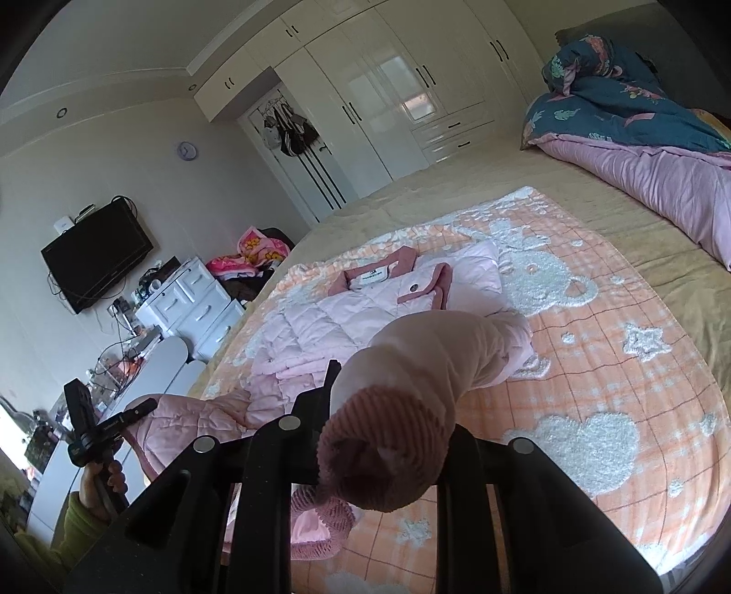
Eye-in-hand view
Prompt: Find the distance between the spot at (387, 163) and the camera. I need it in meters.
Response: Roughly 2.572 meters.

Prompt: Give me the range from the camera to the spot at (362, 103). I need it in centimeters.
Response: That's 223.1 centimeters.

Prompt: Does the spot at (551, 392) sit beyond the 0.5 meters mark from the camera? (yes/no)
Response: No

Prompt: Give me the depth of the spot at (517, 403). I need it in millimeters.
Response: Its depth is about 266 millimeters.

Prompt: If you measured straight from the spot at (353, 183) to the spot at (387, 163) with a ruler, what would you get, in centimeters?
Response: About 41.5 centimeters, straight-line.

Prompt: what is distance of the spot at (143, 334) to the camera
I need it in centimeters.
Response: Close to 127.7 centimeters.

